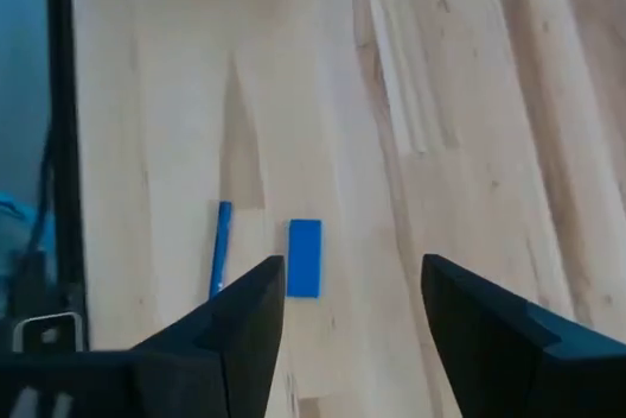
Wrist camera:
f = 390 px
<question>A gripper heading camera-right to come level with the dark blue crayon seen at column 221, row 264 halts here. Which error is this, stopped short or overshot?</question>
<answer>Overshot.</answer>
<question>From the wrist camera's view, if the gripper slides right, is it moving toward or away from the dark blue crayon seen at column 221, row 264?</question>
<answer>Away from.</answer>
